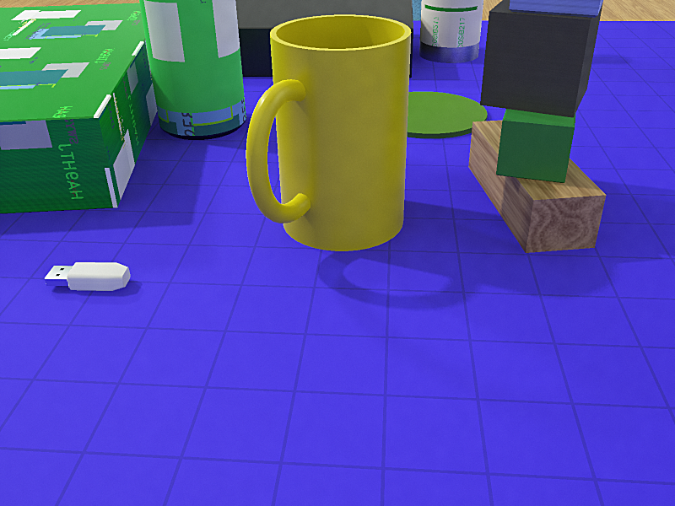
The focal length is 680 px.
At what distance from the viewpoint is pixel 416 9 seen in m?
2.356

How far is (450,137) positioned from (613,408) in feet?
0.904

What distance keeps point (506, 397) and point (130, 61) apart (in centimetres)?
35.0

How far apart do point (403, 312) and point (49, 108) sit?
240 millimetres

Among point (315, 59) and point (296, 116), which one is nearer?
point (315, 59)

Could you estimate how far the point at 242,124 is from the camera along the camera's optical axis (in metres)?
0.515

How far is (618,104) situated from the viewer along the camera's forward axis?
1.806 ft

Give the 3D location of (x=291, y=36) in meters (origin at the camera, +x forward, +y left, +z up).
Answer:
(0.358, 0.024, 0.115)

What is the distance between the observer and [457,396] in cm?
27.1

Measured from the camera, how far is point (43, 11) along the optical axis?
1.999 ft

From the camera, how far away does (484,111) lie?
53.0 centimetres

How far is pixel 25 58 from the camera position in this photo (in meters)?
0.481

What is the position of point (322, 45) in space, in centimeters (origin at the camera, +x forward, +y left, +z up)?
(37.2, 0.8, 11.4)

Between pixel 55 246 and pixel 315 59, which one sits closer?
pixel 315 59

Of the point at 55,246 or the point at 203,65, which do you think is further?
the point at 203,65

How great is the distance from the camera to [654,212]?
39.6 centimetres

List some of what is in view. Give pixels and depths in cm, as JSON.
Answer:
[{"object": "block", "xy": [537, 201], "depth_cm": 34.5}, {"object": "plug", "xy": [89, 276], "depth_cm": 33.3}, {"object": "mug", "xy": [335, 131], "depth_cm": 32.9}, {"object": "cube", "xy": [537, 61], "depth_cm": 34.5}]

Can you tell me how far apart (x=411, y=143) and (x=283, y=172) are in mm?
154
